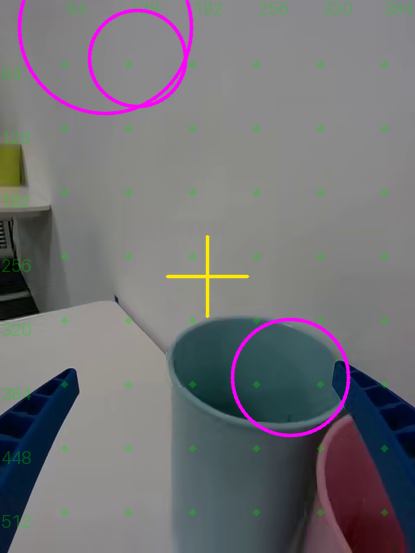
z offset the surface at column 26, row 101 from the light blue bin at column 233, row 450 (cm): 125.3
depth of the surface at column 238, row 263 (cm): 45.9
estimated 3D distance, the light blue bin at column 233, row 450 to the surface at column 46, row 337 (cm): 58.4
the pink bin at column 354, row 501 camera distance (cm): 27.0
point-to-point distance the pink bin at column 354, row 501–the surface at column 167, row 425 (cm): 30.4
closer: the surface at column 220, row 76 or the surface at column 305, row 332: surface at column 305, row 332
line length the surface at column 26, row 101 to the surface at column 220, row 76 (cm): 145.3
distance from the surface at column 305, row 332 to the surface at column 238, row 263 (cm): 13.9
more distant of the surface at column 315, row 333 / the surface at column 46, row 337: surface at column 46, row 337
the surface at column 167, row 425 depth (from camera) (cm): 51.4
